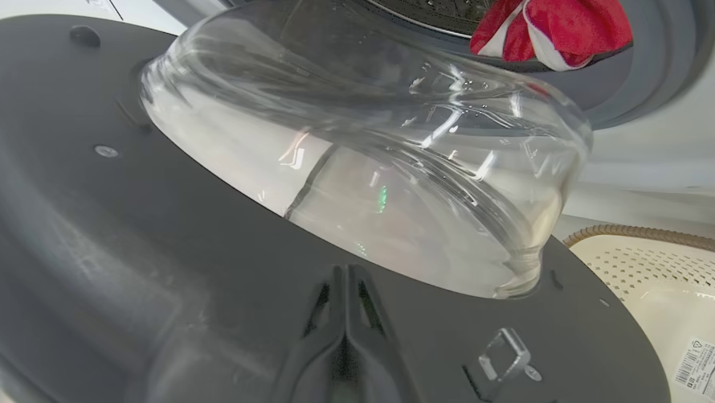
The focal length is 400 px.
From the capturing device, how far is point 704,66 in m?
0.20

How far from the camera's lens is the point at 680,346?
0.48m

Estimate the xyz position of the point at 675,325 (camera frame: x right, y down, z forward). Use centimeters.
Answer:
(39.0, 15.2, 49.3)

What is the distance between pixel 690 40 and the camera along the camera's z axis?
0.18m

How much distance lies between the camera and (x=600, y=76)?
1.038ft

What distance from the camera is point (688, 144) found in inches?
11.65

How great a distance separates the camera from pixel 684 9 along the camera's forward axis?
16.4 cm

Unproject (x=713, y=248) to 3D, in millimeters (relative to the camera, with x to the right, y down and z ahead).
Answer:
(333, 44, 378)

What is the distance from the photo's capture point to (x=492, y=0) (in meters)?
0.43

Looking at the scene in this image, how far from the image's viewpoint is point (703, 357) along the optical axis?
0.45m

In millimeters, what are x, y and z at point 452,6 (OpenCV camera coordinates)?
(103, -210, 436)

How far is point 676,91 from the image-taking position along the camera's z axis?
0.753 ft
